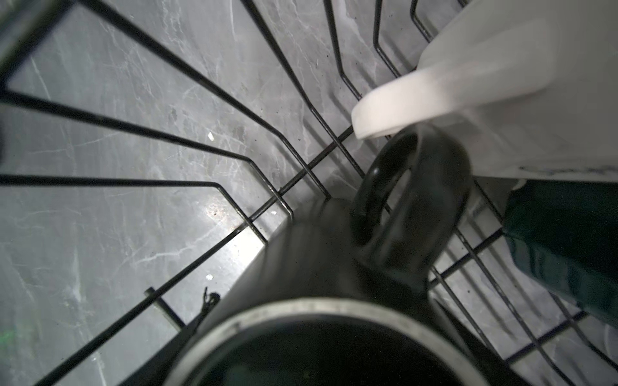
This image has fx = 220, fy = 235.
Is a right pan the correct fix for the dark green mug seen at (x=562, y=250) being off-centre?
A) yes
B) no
A) yes
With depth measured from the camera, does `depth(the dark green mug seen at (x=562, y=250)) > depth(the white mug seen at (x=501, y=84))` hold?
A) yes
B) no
A) yes
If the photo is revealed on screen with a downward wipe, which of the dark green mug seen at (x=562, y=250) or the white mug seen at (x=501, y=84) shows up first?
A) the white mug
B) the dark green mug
A) the white mug
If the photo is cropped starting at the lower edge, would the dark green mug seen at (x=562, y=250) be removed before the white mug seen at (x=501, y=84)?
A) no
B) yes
B) yes
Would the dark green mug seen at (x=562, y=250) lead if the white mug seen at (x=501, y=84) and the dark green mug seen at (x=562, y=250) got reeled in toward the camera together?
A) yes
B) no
B) no
